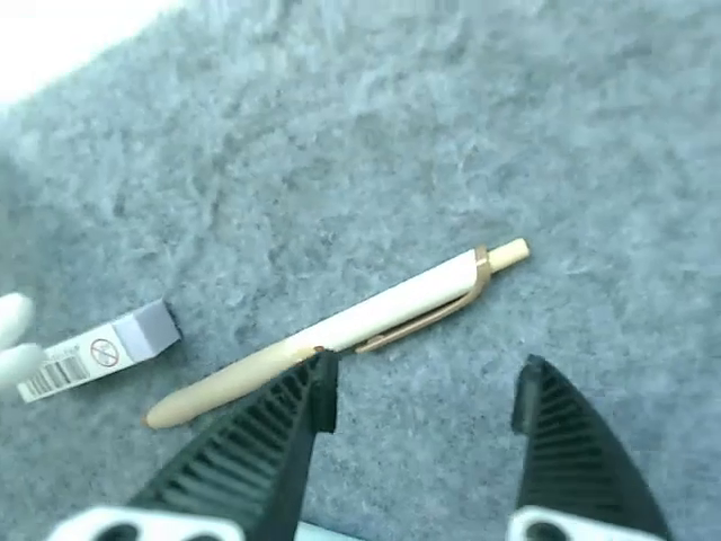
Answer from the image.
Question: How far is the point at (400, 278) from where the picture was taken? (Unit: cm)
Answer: 15.3 centimetres

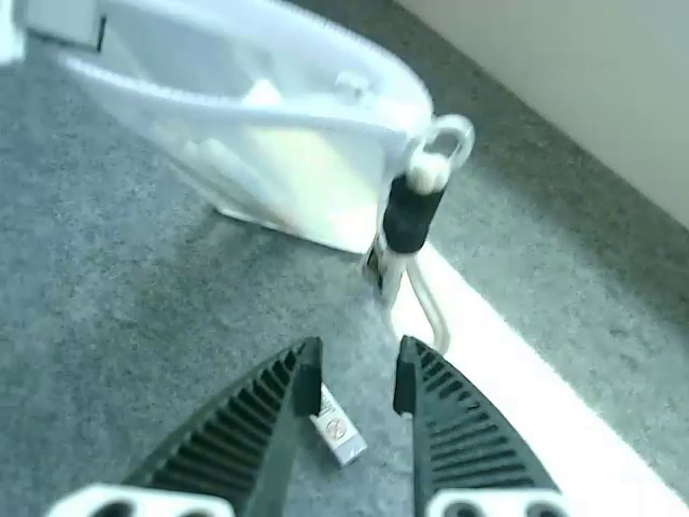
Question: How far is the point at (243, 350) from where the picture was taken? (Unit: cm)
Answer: 28.2 centimetres

